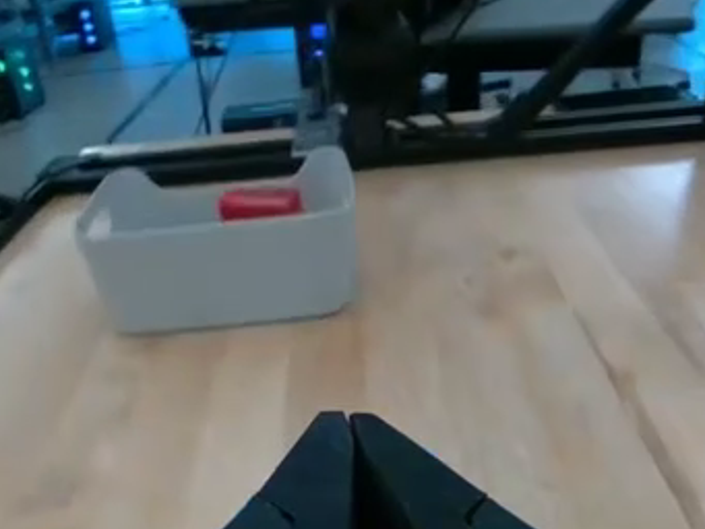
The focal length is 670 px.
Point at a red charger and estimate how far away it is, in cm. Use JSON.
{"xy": [247, 201], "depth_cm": 49.5}
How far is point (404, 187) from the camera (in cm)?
66.9
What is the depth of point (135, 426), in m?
0.406
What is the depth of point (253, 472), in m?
0.363
